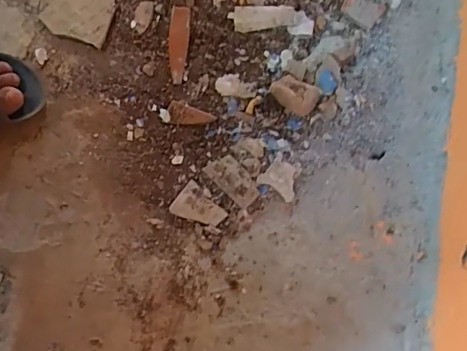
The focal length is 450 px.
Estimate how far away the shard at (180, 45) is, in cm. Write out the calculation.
Edge pixels: (181, 6), (175, 84)
Real size ≈ 9.6 cm
Size in the image = √((181 − 175)² + (84 − 6)²) = 78 px
Depth = focal length × real size ÷ size in the image = 450 × 9.6 ÷ 78 = 55.4 cm
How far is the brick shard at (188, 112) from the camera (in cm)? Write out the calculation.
Edge pixels: (169, 113), (216, 117)
Real size ≈ 5.6 cm
Size in the image = √((216 − 169)² + (117 − 113)²) = 47 px
Depth = focal length × real size ÷ size in the image = 450 × 5.6 ÷ 47 = 53.6 cm
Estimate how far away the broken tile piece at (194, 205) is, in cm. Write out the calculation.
Edge pixels: (181, 191), (217, 225)
Real size ≈ 5.7 cm
Size in the image = √((217 − 181)² + (225 − 191)²) = 50 px
Depth = focal length × real size ÷ size in the image = 450 × 5.7 ÷ 50 = 51.3 cm
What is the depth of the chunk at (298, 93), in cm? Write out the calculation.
Edge pixels: (270, 85), (316, 105)
Real size ≈ 5.9 cm
Size in the image = √((316 − 270)² + (105 − 85)²) = 50 px
Depth = focal length × real size ÷ size in the image = 450 × 5.9 ÷ 50 = 53.1 cm
